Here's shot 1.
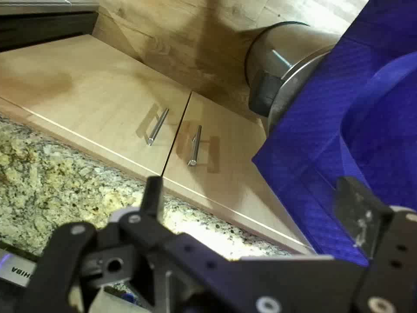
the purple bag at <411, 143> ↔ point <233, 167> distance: 0.422 metres
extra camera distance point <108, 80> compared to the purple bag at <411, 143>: 0.458 metres
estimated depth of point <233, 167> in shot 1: 0.749 metres
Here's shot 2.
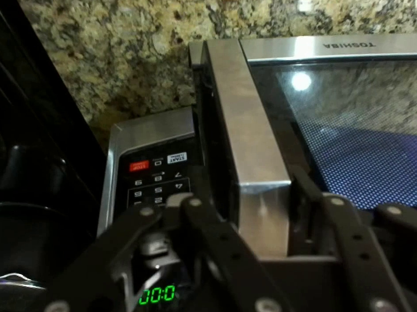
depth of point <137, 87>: 0.378 metres
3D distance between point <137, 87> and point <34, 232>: 0.229 metres
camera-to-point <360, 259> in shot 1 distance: 0.348 metres
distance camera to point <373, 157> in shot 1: 0.395 metres
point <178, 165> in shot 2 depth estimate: 0.318 metres
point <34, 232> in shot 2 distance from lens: 0.404 metres
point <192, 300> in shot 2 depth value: 0.083 metres
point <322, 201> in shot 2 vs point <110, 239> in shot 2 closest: point <110, 239> in shot 2
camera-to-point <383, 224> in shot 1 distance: 0.129 metres
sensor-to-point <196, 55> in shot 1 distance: 1.189 metres
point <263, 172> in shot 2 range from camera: 0.153 metres
